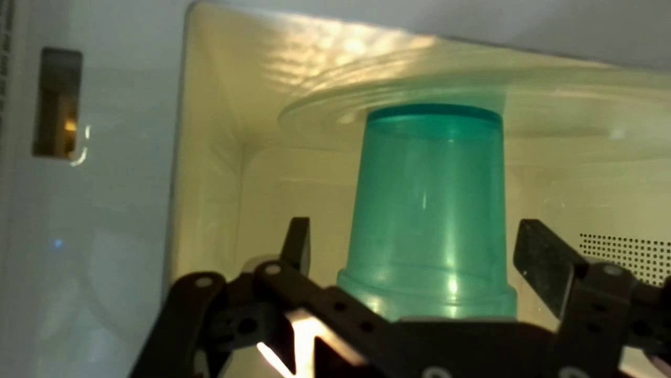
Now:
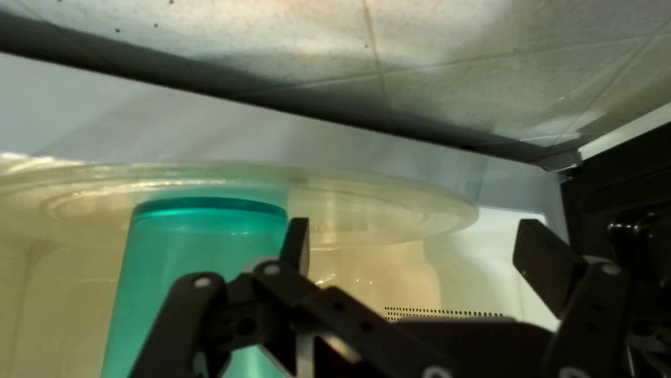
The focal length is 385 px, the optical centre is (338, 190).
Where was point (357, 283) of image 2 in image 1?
[544, 205]
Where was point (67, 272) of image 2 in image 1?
[270, 170]
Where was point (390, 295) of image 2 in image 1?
[587, 221]
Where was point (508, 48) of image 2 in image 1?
out of view
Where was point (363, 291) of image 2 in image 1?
[551, 214]
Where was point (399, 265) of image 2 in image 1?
[611, 188]
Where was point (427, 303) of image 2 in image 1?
[651, 234]
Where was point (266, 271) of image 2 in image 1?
on the gripper
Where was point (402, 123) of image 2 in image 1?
out of view
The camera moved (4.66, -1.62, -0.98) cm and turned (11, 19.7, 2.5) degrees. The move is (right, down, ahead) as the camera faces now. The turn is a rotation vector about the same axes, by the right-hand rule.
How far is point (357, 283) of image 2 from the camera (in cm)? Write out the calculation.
Same point in image 1: (544, 205)
Lens distortion: small
Corrected for the turn = (544, 205) rotated by (-11, -19.7, -2.5) degrees = (400, 270)
Disparity in x = 400 - 357 = 43 px
Pixels from centre = 400 - 338 = 62 px
Depth = (focal length × move right - pixels from centre × move ahead) / disparity = (385 × 4.66 - 62 × (-0.98)) / 43 = (1794.1 - (-60.76)) / 43 = 1854.86 / 43 = 43.1 cm
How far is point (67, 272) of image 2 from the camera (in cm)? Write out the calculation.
Same point in image 1: (270, 170)
Lens distortion: small
Corrected for the turn = (270, 170) rotated by (-11, -19.7, -2.5) degrees = (117, 254)
Disparity in x = 117 - 67 = 50 px
Pixels from centre = 117 - 338 = -221 px
Depth = (focal length × move right - pixels from centre × move ahead) / disparity = (385 × 4.66 - (-221) × (-0.98)) / 50 = (1794.1 - 216.58) / 50 = 1577.52 / 50 = 31.6 cm
